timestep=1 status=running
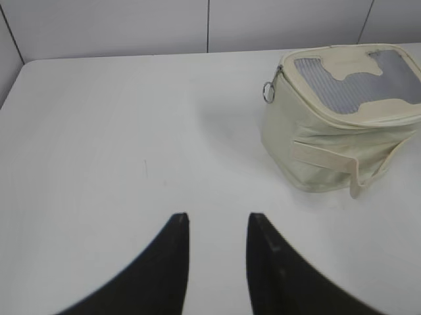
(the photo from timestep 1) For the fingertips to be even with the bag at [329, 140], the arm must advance 0.252 m.
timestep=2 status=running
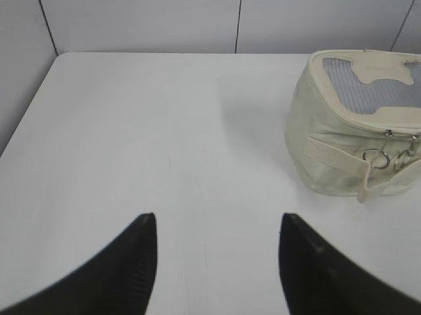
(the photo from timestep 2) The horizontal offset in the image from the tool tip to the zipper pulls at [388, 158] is 0.198 m to the right.
